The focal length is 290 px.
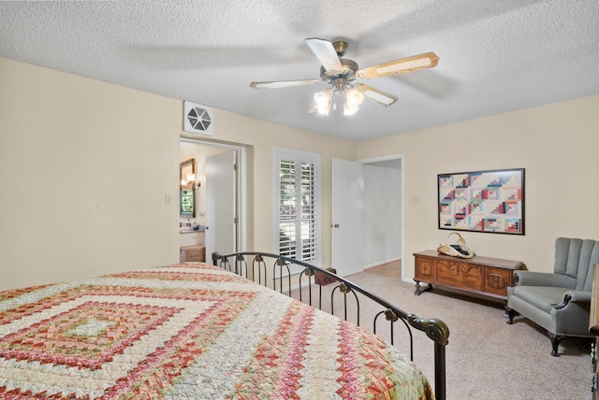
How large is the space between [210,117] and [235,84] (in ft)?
2.58

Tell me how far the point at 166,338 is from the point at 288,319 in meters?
0.51

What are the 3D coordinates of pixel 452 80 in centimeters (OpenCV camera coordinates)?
(139, -108, 261)

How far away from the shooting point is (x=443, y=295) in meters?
3.84

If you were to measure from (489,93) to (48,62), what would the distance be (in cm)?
399

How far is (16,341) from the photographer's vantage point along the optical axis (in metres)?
1.09

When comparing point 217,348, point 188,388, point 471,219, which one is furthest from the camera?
point 471,219

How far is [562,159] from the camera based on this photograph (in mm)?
3176

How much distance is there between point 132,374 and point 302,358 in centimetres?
54

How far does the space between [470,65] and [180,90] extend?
2.62 meters

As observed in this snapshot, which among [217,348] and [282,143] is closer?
[217,348]

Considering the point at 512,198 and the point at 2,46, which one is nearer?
the point at 2,46

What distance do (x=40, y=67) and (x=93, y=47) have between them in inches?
27.5

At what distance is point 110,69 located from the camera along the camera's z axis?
95.1 inches

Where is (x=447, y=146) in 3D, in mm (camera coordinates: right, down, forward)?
(2120, -769, 4105)

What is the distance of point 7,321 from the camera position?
127 cm

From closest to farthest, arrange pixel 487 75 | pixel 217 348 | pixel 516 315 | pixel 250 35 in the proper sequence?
1. pixel 217 348
2. pixel 250 35
3. pixel 487 75
4. pixel 516 315

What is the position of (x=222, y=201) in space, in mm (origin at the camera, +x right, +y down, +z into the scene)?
(-1152, 21, 4285)

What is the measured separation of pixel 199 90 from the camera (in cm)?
285

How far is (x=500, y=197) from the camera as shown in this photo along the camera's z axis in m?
3.60

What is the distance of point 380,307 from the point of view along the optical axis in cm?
339

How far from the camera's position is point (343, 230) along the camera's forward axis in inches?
190

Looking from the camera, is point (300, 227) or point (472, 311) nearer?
point (472, 311)
